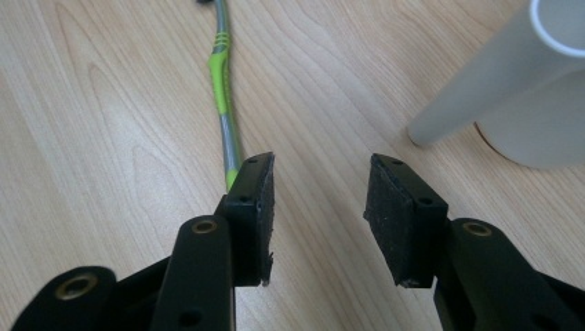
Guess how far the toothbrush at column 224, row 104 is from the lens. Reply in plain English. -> I'd say 161 millimeters.
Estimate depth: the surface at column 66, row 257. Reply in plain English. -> Its depth is about 155 millimeters.
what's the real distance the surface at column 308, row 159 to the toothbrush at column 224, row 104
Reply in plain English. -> About 54 millimeters.
